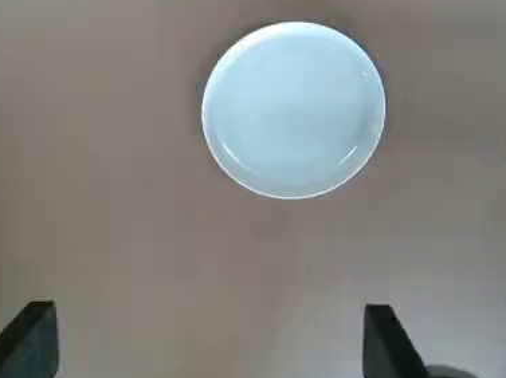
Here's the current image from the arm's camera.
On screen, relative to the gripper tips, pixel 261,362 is lower.
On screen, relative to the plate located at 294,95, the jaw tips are lower.
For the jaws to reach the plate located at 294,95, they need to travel 56 mm to the right, 50 mm up and 392 mm forward.
